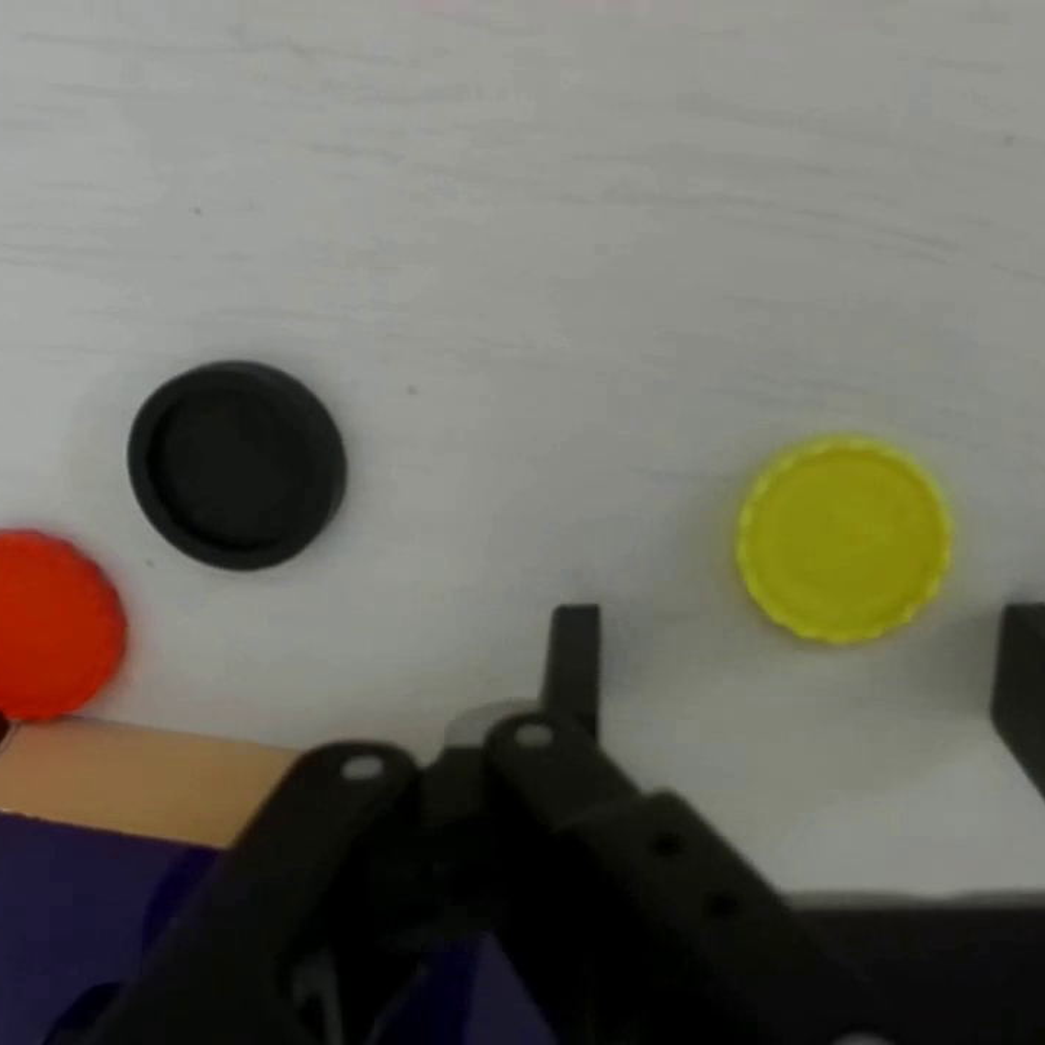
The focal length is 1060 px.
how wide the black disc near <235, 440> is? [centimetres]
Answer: approx. 3.2 centimetres
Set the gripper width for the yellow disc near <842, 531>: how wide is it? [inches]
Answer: approx. 1.3 inches
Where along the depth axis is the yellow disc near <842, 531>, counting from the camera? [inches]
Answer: approx. 6.3 inches
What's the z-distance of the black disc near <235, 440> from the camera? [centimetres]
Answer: approx. 16.2 centimetres
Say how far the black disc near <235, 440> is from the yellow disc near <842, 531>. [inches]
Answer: approx. 3.7 inches
